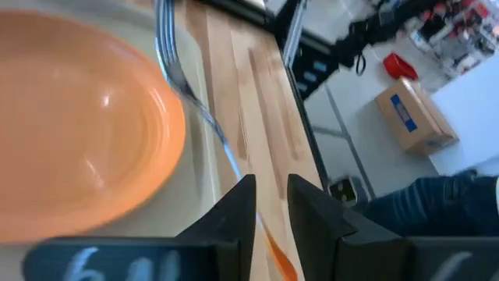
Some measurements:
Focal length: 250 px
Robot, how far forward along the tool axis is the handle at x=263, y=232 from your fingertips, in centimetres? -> 16.1 cm
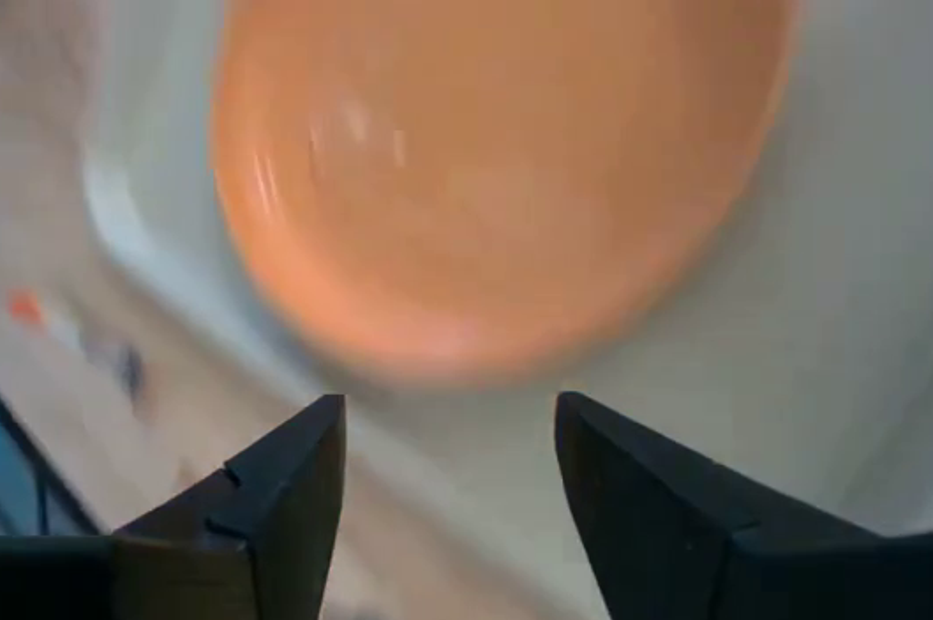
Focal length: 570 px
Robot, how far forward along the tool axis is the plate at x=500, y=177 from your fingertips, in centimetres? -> 15.5 cm
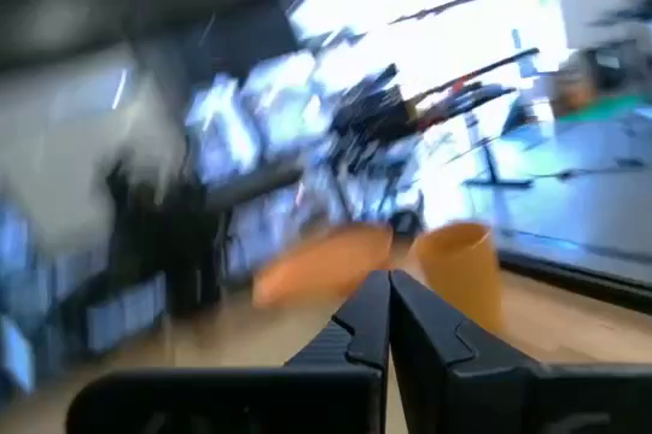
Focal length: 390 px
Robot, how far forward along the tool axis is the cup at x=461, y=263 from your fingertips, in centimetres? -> 21.9 cm
